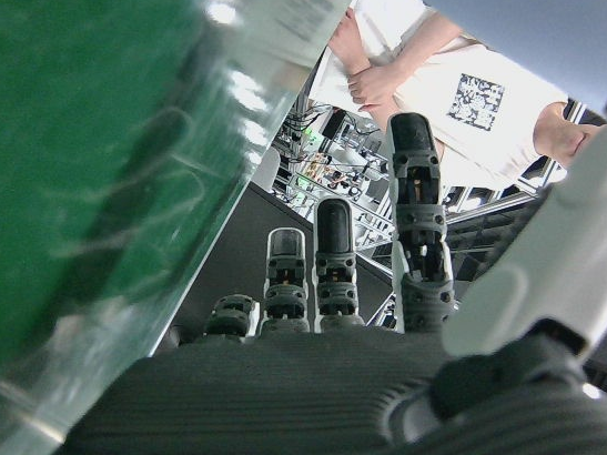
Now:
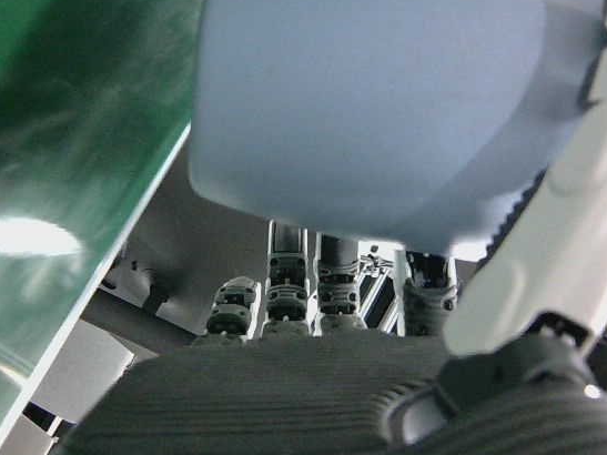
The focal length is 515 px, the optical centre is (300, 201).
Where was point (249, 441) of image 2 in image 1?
on the gripper
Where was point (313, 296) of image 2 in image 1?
hidden
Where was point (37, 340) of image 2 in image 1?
hidden
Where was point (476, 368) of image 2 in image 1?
on the gripper
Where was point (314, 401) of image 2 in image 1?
on the gripper
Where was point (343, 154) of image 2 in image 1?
hidden
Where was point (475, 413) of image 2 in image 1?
on the gripper
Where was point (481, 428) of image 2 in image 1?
on the gripper
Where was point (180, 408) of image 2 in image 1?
on the gripper
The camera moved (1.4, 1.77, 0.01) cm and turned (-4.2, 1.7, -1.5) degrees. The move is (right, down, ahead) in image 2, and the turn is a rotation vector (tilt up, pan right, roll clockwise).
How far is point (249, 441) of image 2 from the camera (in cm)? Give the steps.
Match in image 1: it moves with the camera, so can't triangulate
Depth by eye ≈ 7.9 cm
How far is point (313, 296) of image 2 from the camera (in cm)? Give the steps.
Match in image 1: hidden, so can't triangulate
Depth by eye ≈ 22.5 cm
